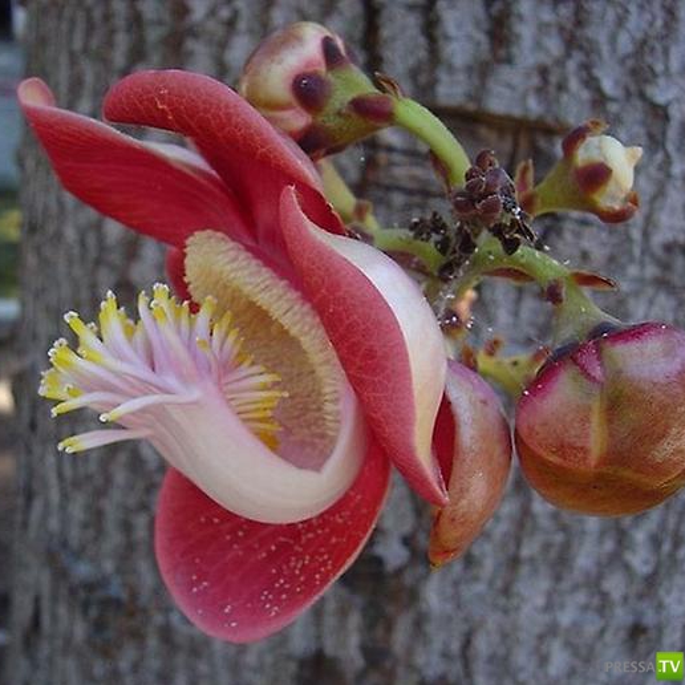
### Range to the yellow pollen disc at (272, 340)? I need it in inches.
Roughly 8.9 inches.

### Range to the yellow stamen cluster at (157, 369)? I need it in inches.
Roughly 8.5 inches.

### Range to the cannonball tree flower at (246, 349)? I need it in inches.
Roughly 9.0 inches.

### Range to the green stem at (546, 276)? I need it in inches.
Roughly 8.5 inches.

### Range to the pink petal at (376, 340)? I need it in inches.
Roughly 7.6 inches.

### The pink petal at (376, 340): how long? I need it in inches.
Roughly 1.6 inches.

